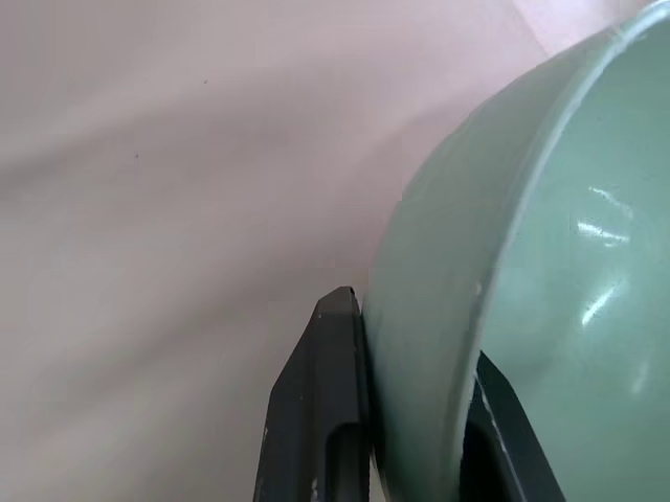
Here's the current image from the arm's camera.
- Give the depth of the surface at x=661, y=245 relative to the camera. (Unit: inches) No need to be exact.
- 5 in.
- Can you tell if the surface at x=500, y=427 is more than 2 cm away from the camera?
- Yes.
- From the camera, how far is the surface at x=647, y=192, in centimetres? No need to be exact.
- 12 cm.
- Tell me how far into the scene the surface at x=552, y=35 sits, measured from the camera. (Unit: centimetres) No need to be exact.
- 17 cm.
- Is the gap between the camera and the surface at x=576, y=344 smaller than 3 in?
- No.
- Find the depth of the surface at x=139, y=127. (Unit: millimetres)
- 119 mm.
